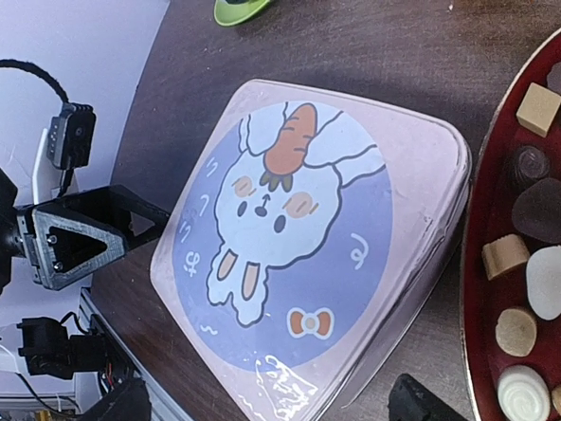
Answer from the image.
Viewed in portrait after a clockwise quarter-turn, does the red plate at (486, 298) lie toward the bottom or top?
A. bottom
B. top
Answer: A
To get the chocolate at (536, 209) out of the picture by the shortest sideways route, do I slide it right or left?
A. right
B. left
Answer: A
